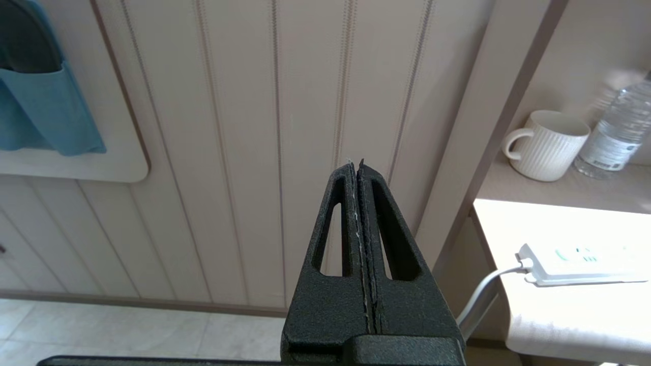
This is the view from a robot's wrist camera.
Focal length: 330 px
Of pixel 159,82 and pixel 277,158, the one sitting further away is pixel 277,158.
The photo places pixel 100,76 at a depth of 21.7 inches.
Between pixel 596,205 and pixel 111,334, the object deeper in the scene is pixel 111,334.
